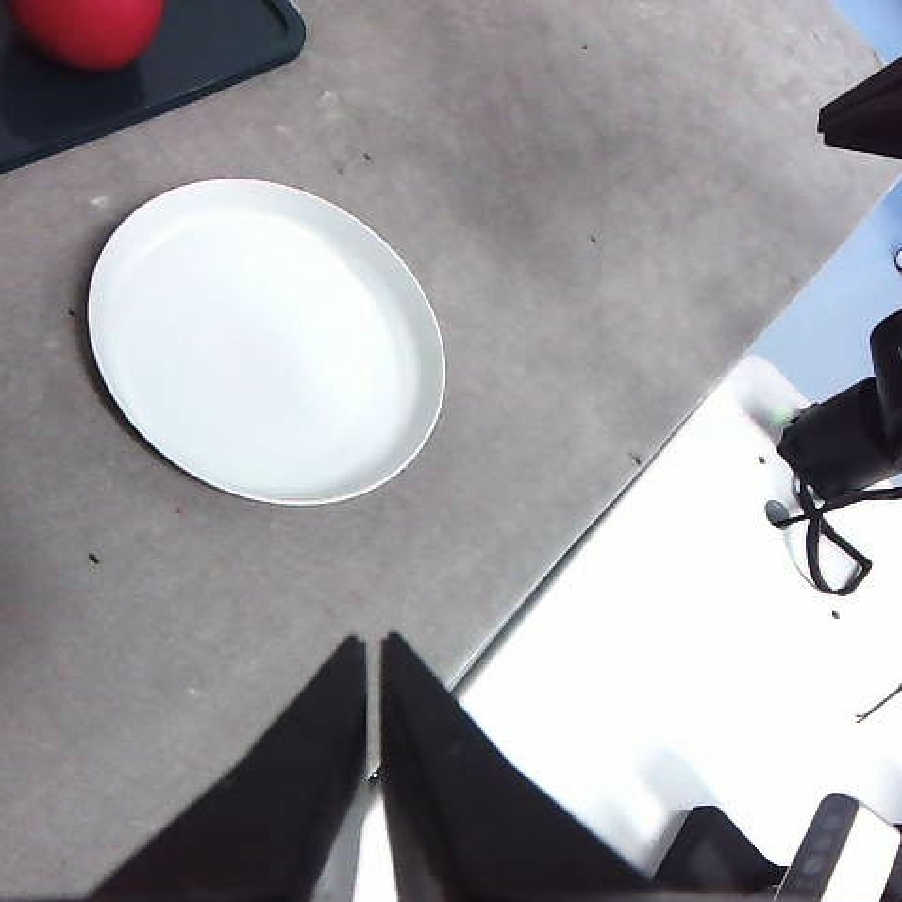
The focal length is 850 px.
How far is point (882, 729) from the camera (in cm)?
51.1
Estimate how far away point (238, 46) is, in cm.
51.9
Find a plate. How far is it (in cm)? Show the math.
Position in the image: (270, 350)
Edge pixels: (135, 211), (397, 472)
Apparent span = √((397 - 135)² + (472 - 211)²) = 370 px
Actual span ≈ 18.8 cm
Depth = focal length · actual span / apparent span = 850 · 18.8 / 370 = 43.2 cm
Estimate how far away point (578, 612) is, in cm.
46.4
